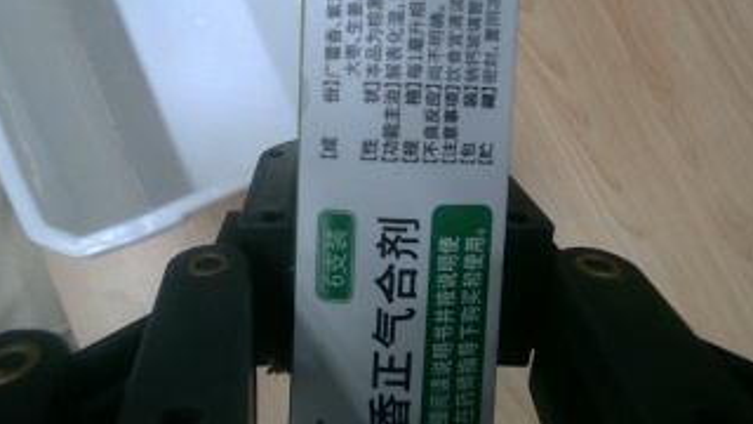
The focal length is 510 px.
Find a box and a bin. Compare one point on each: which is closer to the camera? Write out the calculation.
Box: at (405, 55), depth ≈ 7.0 cm
Bin: at (118, 67), depth ≈ 31.7 cm
Compare the depths: 7.0 < 31.7
Answer: box
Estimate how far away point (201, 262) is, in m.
0.075
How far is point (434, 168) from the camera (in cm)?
7.1
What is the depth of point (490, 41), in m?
0.069
